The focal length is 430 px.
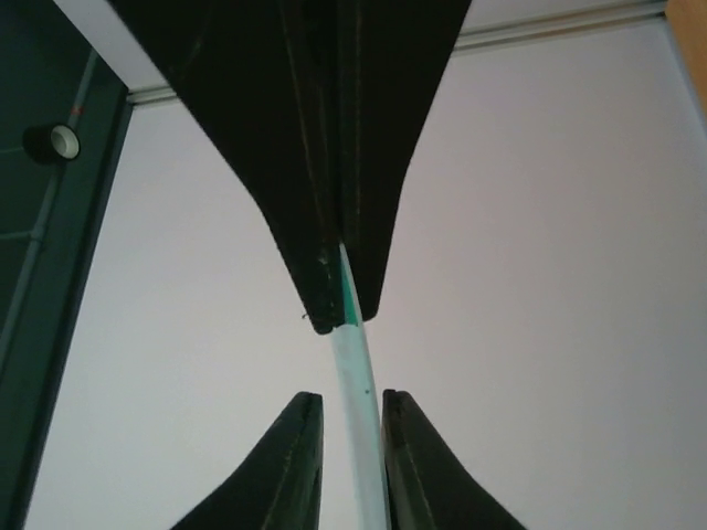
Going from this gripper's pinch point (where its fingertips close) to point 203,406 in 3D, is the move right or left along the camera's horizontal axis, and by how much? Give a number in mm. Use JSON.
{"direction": "left", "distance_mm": 200}

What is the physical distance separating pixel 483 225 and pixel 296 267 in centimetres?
56.9

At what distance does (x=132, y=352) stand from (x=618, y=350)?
65.5cm

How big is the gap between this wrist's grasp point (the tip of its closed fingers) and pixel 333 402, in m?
0.478

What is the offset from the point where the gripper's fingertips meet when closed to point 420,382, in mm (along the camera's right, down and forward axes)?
(87, 116, 442)

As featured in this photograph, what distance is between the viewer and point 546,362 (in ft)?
1.697

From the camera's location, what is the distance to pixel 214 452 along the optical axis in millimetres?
560

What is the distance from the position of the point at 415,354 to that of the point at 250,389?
227 millimetres

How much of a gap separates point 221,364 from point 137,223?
0.304m

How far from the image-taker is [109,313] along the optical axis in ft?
2.212

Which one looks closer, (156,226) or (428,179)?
(428,179)

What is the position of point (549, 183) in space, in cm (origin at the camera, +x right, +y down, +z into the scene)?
(28.0, -10.9, 60.3)

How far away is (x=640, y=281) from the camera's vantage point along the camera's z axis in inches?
20.89

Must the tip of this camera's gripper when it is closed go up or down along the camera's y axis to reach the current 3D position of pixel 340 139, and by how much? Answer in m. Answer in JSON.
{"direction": "up", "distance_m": 0.050}

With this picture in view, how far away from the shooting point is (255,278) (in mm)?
643

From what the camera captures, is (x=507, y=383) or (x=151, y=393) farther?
(x=151, y=393)

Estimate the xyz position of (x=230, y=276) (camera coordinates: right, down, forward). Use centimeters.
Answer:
(-18.1, 2.2, 65.4)

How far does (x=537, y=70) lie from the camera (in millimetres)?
681

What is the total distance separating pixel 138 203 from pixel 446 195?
0.521m

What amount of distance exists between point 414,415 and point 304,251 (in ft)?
0.120

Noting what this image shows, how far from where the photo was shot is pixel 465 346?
0.543 meters

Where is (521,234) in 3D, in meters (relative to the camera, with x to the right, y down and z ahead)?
(0.233, -0.037, 0.584)

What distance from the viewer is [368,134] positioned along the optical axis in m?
0.056

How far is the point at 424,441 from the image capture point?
0.225 ft

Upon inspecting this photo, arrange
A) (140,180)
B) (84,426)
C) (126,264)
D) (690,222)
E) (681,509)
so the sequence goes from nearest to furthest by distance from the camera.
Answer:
1. (681,509)
2. (690,222)
3. (84,426)
4. (126,264)
5. (140,180)

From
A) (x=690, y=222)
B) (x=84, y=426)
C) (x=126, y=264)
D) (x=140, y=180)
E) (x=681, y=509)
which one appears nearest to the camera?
(x=681, y=509)

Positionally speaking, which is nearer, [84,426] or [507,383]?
[507,383]
